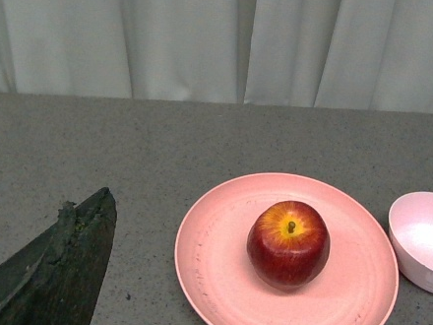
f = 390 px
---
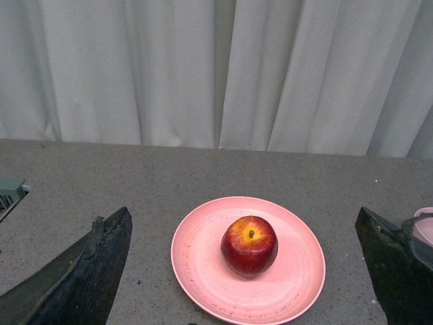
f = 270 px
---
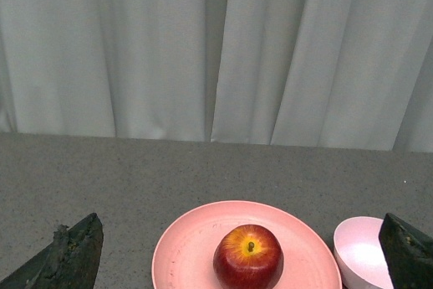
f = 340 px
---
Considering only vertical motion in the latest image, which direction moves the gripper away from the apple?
up

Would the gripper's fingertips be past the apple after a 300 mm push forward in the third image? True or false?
true

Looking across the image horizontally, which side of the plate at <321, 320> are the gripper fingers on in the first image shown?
left

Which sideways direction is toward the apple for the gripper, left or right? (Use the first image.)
right

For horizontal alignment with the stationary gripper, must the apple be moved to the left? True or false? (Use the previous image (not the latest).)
true

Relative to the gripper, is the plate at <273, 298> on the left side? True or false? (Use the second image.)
false

